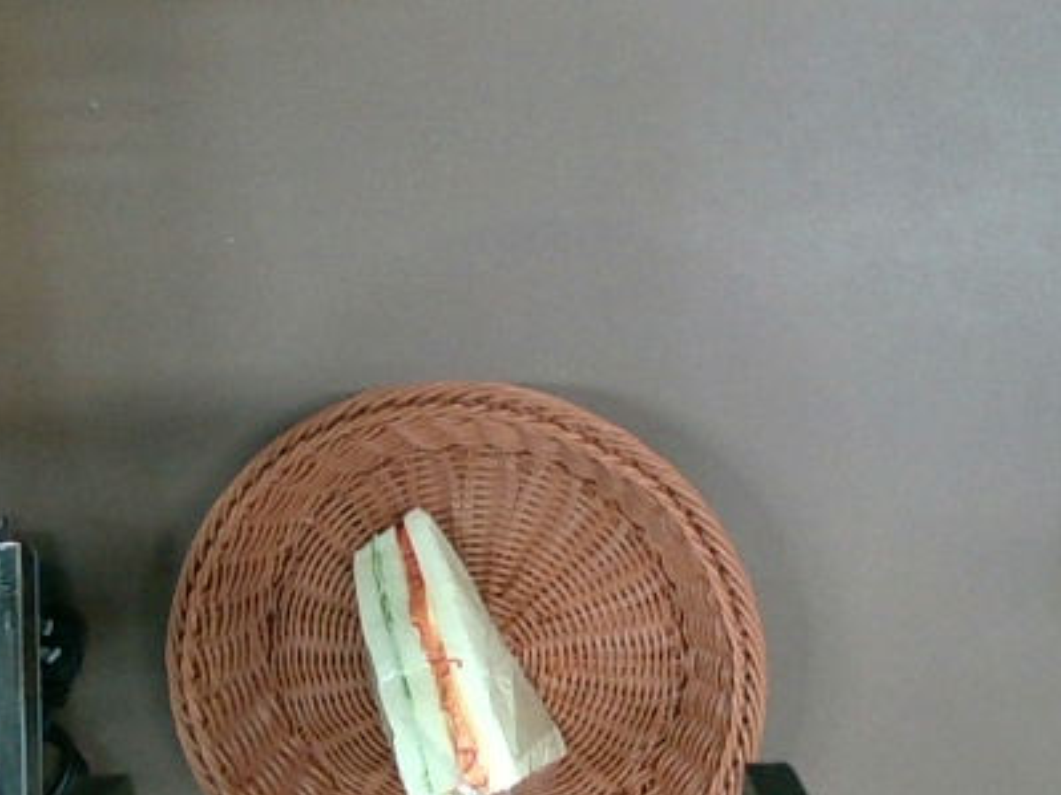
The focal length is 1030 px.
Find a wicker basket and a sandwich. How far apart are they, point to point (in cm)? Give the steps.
Wicker basket: at (607, 570), depth ≈ 52.7 cm
Sandwich: at (471, 729), depth ≈ 44.2 cm
Difference in the image plane ≈ 8.3 cm
Depth difference = 52.7 − 44.2 = 8.5 cm
Distance = √(difference in the image plane² + depth difference²) = √(8.3² + 8.5²) = 11.9 cm
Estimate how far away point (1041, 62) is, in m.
0.49
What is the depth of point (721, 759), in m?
0.50
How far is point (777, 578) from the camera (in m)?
0.54
